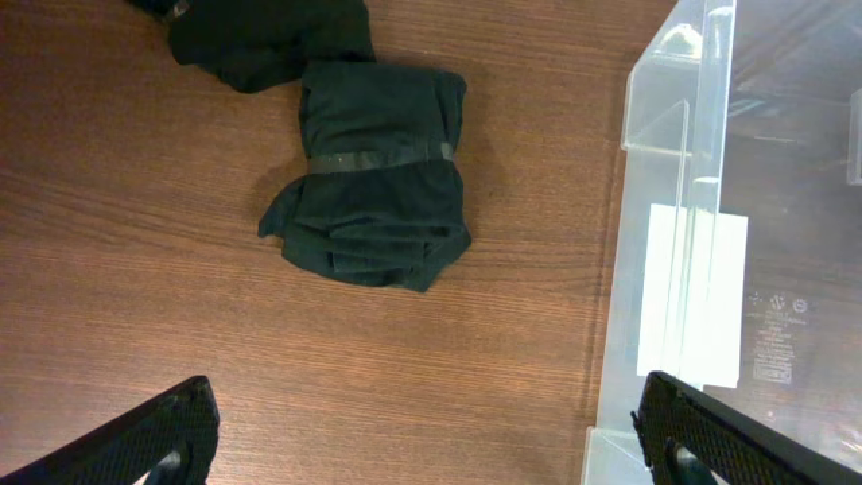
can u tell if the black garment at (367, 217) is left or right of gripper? left
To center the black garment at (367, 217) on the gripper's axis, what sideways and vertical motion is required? left: 4.2 cm, then down: 3.8 cm
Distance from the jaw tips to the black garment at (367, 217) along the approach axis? approx. 19.3 cm
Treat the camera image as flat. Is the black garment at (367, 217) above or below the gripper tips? above
